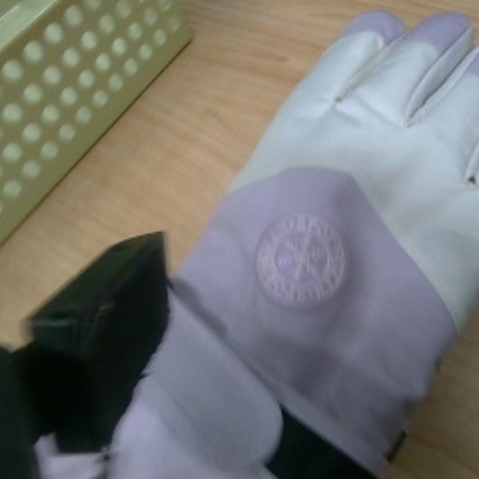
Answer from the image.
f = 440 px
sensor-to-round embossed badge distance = 131 millimeters
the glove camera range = 133 millimeters
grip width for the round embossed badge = 27 millimeters
